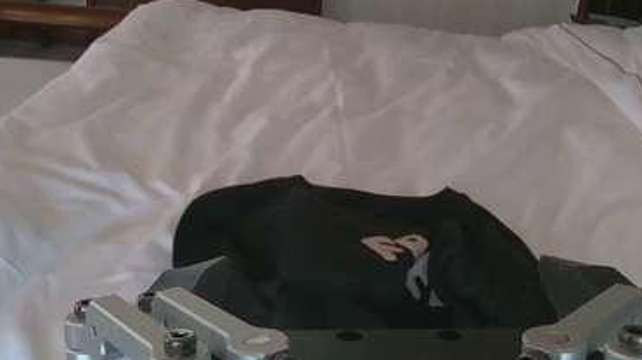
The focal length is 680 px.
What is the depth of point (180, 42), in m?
1.484
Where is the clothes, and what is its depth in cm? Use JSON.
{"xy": [346, 251], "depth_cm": 59.4}
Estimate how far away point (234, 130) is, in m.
0.975
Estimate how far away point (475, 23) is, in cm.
401.3
